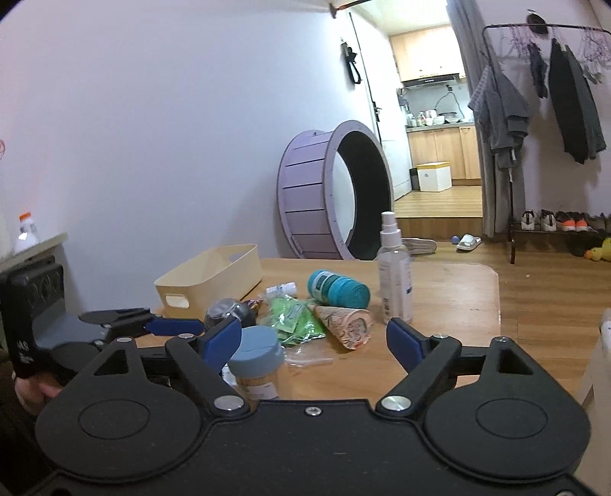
point <343, 265> camera range ... 56 centimeters.
point <258, 42> camera range ... 129 centimeters.
point <198, 44> camera range ... 100 centimeters.
point <403, 94> camera range ... 324 centimeters.
point <137, 319> camera range ... 24 centimeters.
point <413, 217> camera range ... 217 centimeters.
point <518, 119> distance from viewpoint ... 116 centimeters.
3D distance between point <258, 42> and point <413, 217> ... 169 centimeters.
